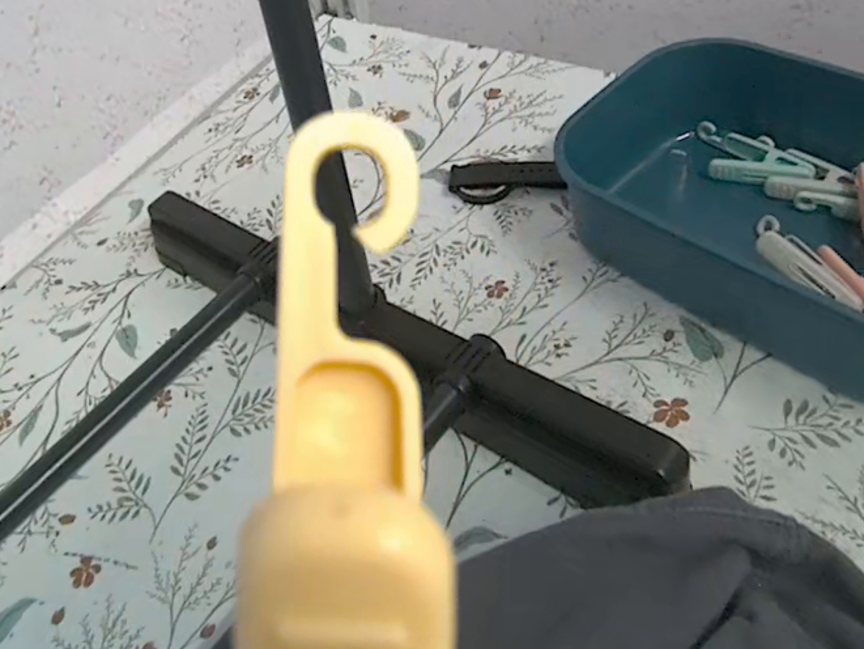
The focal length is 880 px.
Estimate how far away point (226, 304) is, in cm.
55.2
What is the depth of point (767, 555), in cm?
27.0
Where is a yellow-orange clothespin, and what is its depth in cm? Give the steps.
Pixel: (345, 555)
Edge pixels: (238, 575), (454, 580)
Apparent size = √((454 − 238)² + (580 − 575)²) = 216 px
Actual size ≈ 1.5 cm
Distance = focal length × actual size ÷ apparent size = 880 × 1.5 ÷ 216 = 6.1 cm
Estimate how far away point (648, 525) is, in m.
0.28
